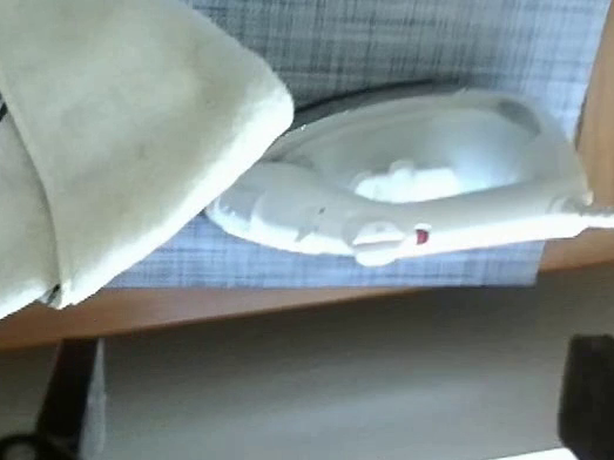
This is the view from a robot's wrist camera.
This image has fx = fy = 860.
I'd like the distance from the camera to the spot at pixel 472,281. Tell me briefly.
Somewhere near 0.70 metres.
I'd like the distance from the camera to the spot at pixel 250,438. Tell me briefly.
Somewhere near 0.64 metres.
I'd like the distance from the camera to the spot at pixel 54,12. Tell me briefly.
Somewhere near 0.42 metres.
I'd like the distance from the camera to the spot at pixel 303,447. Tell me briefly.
Somewhere near 0.64 metres.
